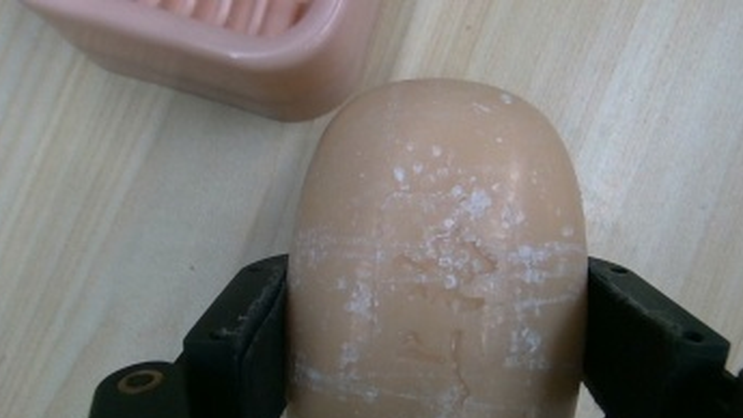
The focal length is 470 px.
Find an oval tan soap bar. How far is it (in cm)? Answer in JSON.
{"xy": [438, 259], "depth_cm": 7.2}
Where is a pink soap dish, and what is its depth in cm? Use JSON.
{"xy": [261, 54], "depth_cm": 10.0}
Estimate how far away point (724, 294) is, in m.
0.14
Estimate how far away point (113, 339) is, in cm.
13.2
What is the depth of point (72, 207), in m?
0.13
